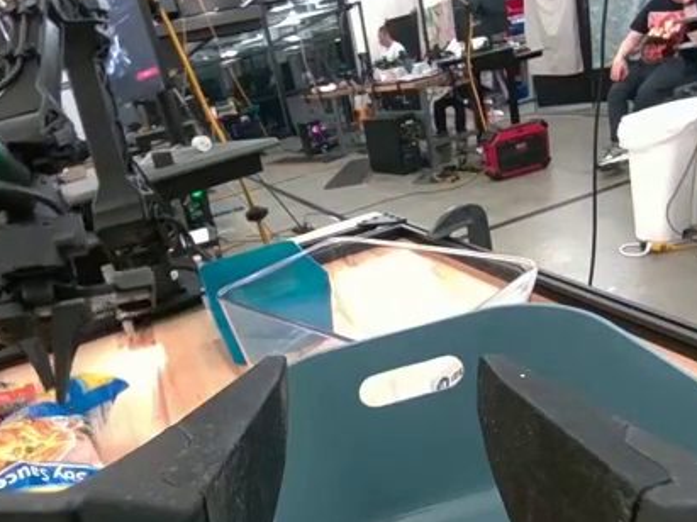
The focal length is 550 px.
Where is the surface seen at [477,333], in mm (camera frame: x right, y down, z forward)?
(73, 41, 311)

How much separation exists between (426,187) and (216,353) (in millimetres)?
3355

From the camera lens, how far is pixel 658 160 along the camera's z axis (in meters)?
2.333

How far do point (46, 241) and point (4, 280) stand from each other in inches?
1.71

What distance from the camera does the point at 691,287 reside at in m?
2.082

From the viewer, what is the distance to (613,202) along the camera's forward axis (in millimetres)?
3043

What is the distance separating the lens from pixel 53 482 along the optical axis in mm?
336

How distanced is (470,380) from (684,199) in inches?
97.82

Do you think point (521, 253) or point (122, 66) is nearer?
point (122, 66)

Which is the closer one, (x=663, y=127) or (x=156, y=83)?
(x=156, y=83)

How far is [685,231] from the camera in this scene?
243.6cm

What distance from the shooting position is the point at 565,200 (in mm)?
3155

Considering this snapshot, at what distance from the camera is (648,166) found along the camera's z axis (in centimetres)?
238.0

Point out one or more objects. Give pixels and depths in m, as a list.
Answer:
- bin (382, 480): 0.320 m

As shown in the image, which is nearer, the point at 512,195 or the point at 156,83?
the point at 156,83

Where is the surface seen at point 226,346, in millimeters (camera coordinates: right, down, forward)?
(-138, 97, 615)

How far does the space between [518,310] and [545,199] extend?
3.130 metres

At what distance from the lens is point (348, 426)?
1.010ft
